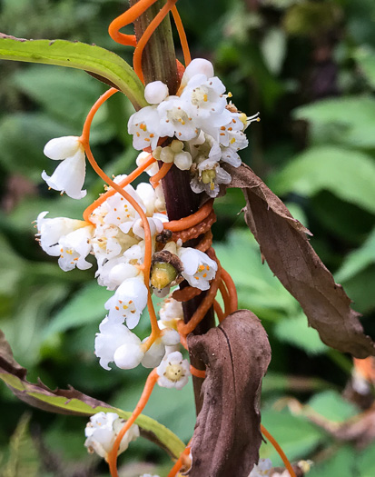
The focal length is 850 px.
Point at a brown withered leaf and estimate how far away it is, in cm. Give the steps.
Position in the image: (230, 395)
Edges: (221, 475), (239, 310)
Apparent size = sqrt((239 - 221)^2 + (475 - 310)^2) = 166 px
True size ≈ 1.5 cm
Depth = focal length * true size / apparent size = 850 * 1.5 / 166 = 7.7 cm
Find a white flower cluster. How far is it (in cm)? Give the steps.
Position in the image: (123, 271)
Edges: (100, 205), (176, 385)
Apparent size = sqrt((176 - 100)^2 + (385 - 205)^2) = 195 px
True size ≈ 1.8 cm
Depth = focal length * true size / apparent size = 850 * 1.8 / 195 = 7.8 cm
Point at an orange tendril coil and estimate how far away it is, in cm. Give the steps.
Position in the image: (131, 201)
Edges: (93, 106), (158, 335)
Apparent size = sqrt((158 - 93)^2 + (335 - 106)^2) = 238 px
True size ≈ 2.2 cm
Depth = focal length * true size / apparent size = 850 * 2.2 / 238 = 7.9 cm
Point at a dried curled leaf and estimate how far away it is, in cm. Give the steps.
Position in the image: (300, 266)
Edges: (231, 166), (361, 357)
Apparent size = sqrt((361 - 231)^2 + (357 - 166)^2) = 231 px
True size ≈ 2.2 cm
Depth = focal length * true size / apparent size = 850 * 2.2 / 231 = 8.1 cm
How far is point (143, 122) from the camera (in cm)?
7.4
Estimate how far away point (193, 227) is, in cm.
7.8
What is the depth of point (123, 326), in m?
0.078
